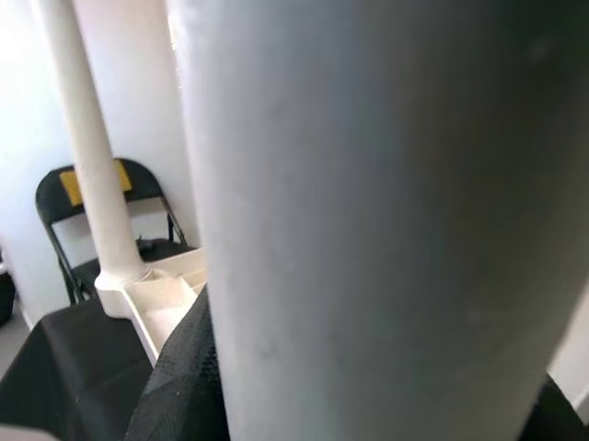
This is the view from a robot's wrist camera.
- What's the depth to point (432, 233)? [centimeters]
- 5.0 cm
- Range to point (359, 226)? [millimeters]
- 51 mm
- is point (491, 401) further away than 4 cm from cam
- Yes
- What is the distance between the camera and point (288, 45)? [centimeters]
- 4.5 cm
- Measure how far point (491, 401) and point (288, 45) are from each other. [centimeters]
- 6.5 cm
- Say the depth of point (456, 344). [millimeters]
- 57 mm
